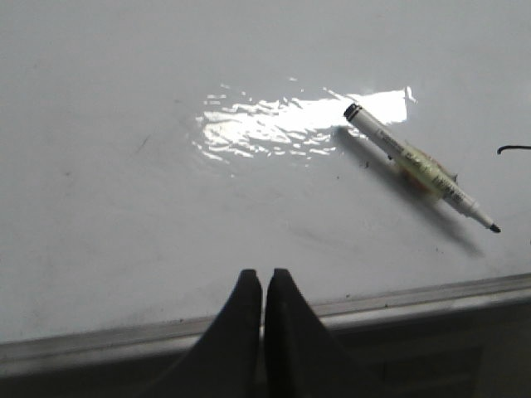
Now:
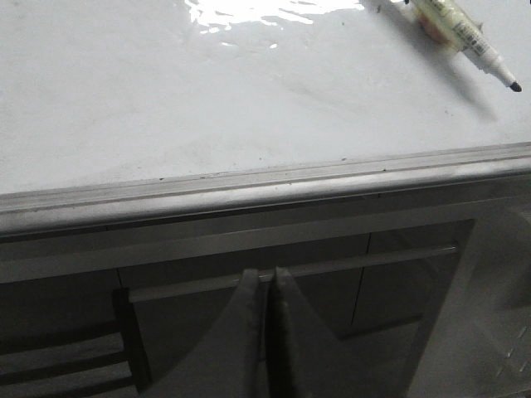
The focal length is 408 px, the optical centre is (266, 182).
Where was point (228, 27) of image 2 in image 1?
[241, 185]
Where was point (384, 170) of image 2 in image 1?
[386, 306]
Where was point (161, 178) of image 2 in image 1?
[181, 320]
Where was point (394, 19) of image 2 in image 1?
[381, 172]
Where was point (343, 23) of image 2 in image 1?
[337, 177]
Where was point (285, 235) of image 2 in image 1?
hidden
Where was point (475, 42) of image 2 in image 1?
[453, 192]
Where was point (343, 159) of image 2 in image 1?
[348, 296]
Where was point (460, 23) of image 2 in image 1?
[437, 177]
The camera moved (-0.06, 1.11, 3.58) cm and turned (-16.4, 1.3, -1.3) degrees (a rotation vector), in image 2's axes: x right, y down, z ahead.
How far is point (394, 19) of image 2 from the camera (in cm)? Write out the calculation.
Same point in image 1: (381, 172)
Lens distortion: small
Without the rotation = (381, 172) rotated by (16.4, -1.3, 1.3) degrees = (378, 54)
Parallax in y = 54 - 19 = 35 px
Pixels from centre = 54 - 182 = -128 px
Depth = (focal length * move down - pixels from centre * move ahead) / parallax = (408 * 1.11 - (-128) * 3.58) / 35 = (452.88 - (-458.24)) / 35 = 911.12 / 35 = 26.0 cm
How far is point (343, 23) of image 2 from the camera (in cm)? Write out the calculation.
Same point in image 1: (337, 177)
Lens distortion: small
Without the rotation = (337, 177) rotated by (16.4, -1.3, 1.3) degrees = (332, 58)
Parallax in y = 58 - 23 = 35 px
Pixels from centre = 58 - 182 = -124 px
Depth = (focal length * move down - pixels from centre * move ahead) / parallax = (408 * 1.11 - (-124) * 3.58) / 35 = (452.88 - (-443.92)) / 35 = 896.8 / 35 = 25.6 cm
